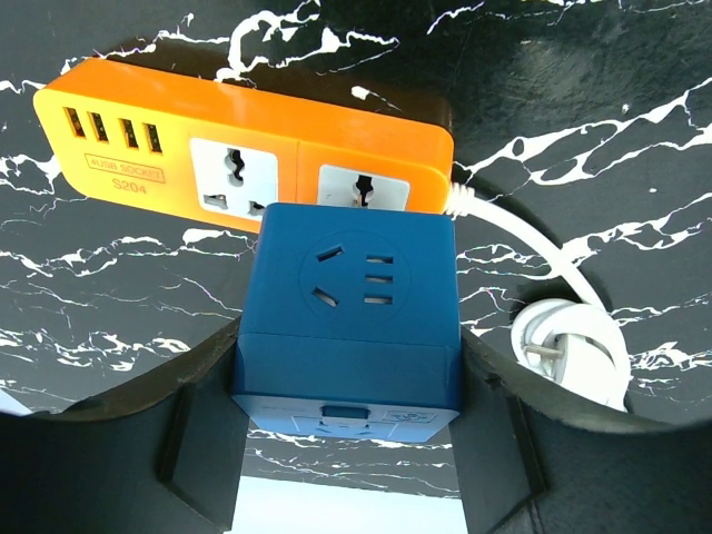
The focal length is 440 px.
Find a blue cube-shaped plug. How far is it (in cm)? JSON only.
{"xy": [349, 336], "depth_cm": 11.2}
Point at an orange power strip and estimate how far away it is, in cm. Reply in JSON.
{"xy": [206, 150], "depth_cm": 16.1}
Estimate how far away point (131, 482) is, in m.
0.061
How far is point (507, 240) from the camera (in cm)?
20.3
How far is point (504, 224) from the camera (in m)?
0.186
